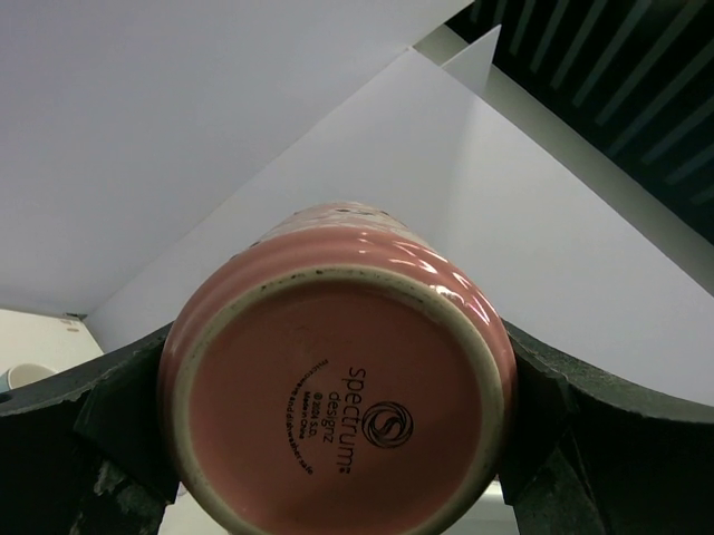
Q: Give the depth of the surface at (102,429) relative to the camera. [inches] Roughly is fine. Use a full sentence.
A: The surface at (102,429) appears at a camera distance of 3 in.
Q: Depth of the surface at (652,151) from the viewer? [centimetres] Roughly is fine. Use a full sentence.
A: Seen from the camera, the surface at (652,151) lies at a depth of 219 cm.
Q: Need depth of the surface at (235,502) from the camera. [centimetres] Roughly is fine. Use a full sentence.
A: The distance between the lens and the surface at (235,502) is 10 cm.
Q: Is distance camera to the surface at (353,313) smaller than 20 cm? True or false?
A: true
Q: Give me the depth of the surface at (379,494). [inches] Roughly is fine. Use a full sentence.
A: The distance from the camera to the surface at (379,494) is 4 in.
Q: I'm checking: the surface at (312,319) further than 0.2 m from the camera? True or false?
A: false
